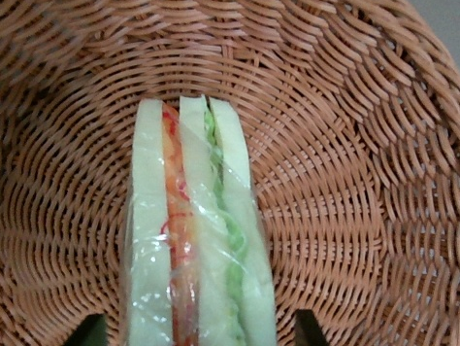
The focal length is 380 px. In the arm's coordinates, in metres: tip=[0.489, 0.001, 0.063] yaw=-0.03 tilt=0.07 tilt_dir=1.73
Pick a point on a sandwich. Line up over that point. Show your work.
Sandwich: at (198, 278)
Where the gripper would land: (223, 316)
Offset right in the image ≈ -0.004 m
Offset up in the image ≈ 0.030 m
Image right, in the arm's axes = (cos(yaw), sin(yaw)) = (cos(-0.03), sin(-0.03)) = (1.000, -0.030)
Image up, in the arm's axes = (-sin(yaw), cos(yaw)) = (0.030, 1.000)
Move = offset right × image right + offset up × image up = -0.004 × (1.000, -0.030) + 0.030 × (0.030, 1.000) = (-0.003, 0.030) m
Goal = tip + move = (0.489, 0.001) + (-0.003, 0.030) = (0.486, 0.031) m
Length of the move = √((-0.003)² + 0.030²) = 0.030 m
Lined up before moving (within 0.02 m)? 0.030 ≥ 0.02, so no
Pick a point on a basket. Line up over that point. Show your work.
Basket: at (375, 171)
Where the gripper would land: (223, 316)
Offset right in the image ≈ 0.079 m
Offset up in the image ≈ 0.060 m
Image right, in the arm's axes = (cos(yaw), sin(yaw)) = (cos(-0.03), sin(-0.03)) = (1.000, -0.030)
Image up, in the arm's axes = (-sin(yaw), cos(yaw)) = (0.030, 1.000)
Move = offset right × image right + offset up × image up = 0.079 × (1.000, -0.030) + 0.060 × (0.030, 1.000) = (0.081, 0.058) m
Goal = tip + move = (0.489, 0.001) + (0.081, 0.058) = (0.570, 0.059) m
Length of the move = √(0.081² + 0.058²) = 0.100 m
Lined up before moving (within 0.02 m)? 0.100 ≥ 0.02, so no
